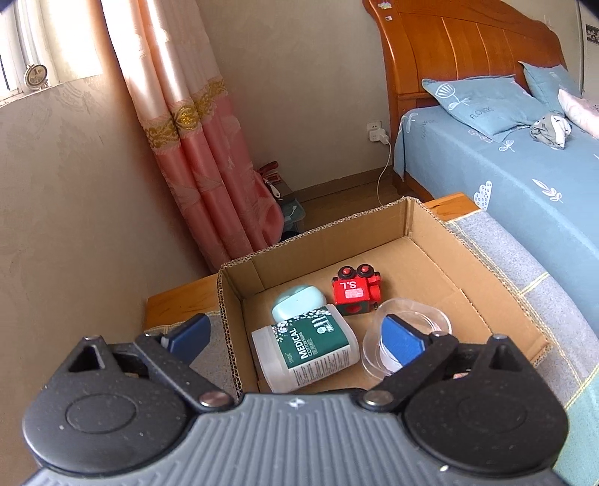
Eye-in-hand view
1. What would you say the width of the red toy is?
5.0 cm.
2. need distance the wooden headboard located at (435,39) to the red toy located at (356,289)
130.2 cm.
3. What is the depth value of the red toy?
28.2 cm.
